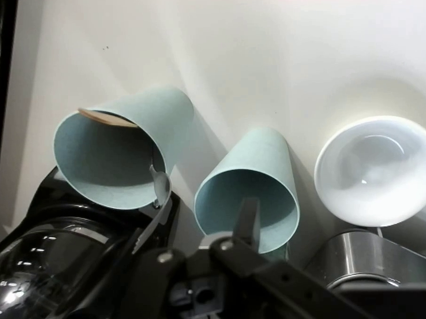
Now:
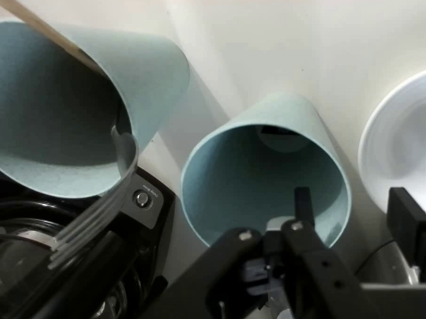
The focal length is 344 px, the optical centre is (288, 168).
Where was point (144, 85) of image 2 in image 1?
[170, 138]
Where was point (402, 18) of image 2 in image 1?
[345, 81]
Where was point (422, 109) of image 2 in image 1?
[360, 142]
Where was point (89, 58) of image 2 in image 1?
[141, 128]
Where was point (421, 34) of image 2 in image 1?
[358, 92]
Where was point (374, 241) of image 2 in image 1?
[329, 231]
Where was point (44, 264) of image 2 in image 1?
[91, 250]
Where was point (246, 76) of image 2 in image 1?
[235, 115]
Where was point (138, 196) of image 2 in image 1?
hidden
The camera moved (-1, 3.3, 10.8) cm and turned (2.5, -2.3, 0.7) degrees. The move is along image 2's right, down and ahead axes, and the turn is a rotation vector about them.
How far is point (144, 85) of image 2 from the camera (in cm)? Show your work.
Same point in image 1: (170, 138)
Lens distortion: small
Corrected for the turn = (170, 138) rotated by (-2.5, 2.3, -0.7) degrees = (185, 155)
Shift in y = 155 − 85 = 70 px
Pixels from centre = 155 − 168 = -13 px
Depth = (focal length × move down − pixels from centre × move ahead) ÷ shift = (344 × 3.3 − (-13) × 10.8) ÷ 70 = (1135.2 − (-140.4)) ÷ 70 = 1275.6 ÷ 70 = 18.2 cm
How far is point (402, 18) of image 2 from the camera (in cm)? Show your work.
Same point in image 1: (345, 81)
Lens distortion: small
Corrected for the turn = (345, 81) rotated by (-2.5, 2.3, -0.7) degrees = (358, 95)
Shift in y = 95 − 18 = 77 px
Pixels from centre = 95 − 168 = -73 px
Depth = (focal length × move down − pixels from centre × move ahead) ÷ shift = (344 × 3.3 − (-73) × 10.8) ÷ 77 = (1135.2 − (-788.4)) ÷ 77 = 1923.6 ÷ 77 = 25.0 cm
